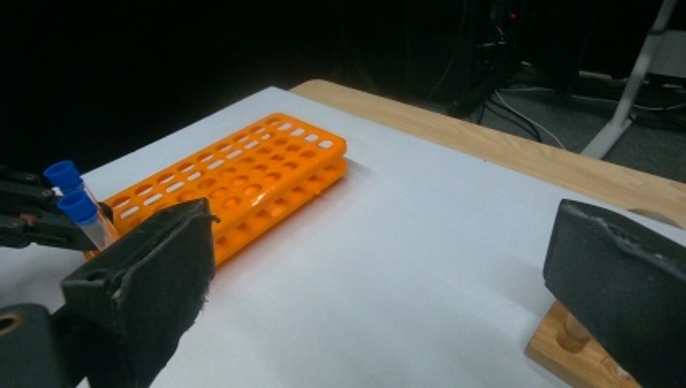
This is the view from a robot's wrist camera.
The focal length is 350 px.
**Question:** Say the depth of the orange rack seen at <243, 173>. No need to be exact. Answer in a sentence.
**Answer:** The orange rack seen at <243, 173> lies at roughly 34 cm from the camera.

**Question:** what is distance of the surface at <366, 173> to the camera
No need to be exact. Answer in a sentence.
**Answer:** The photo places the surface at <366, 173> at a depth of 39 cm.

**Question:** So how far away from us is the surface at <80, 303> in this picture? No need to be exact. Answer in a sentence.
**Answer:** Seen from the camera, the surface at <80, 303> lies at a depth of 6 cm.

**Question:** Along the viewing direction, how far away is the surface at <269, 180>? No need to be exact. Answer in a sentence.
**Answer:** From the lens, the surface at <269, 180> is about 33 cm away.

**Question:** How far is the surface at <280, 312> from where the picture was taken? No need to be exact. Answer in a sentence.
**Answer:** From the viewpoint of this photo, the surface at <280, 312> is 27 cm away.

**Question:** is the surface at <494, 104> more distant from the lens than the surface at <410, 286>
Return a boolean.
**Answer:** True

